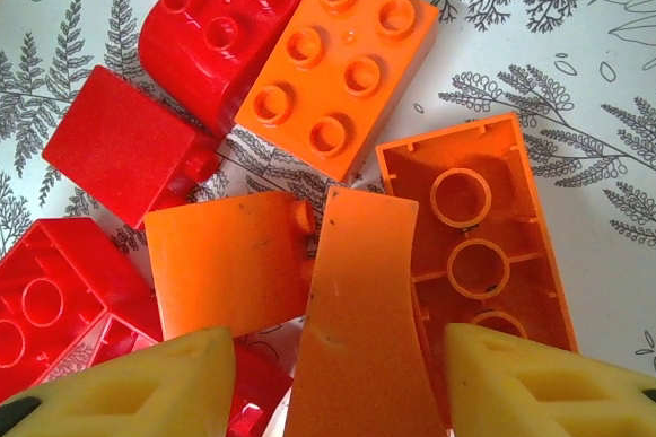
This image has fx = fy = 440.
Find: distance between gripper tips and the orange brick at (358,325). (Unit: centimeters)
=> 0.8 centimeters
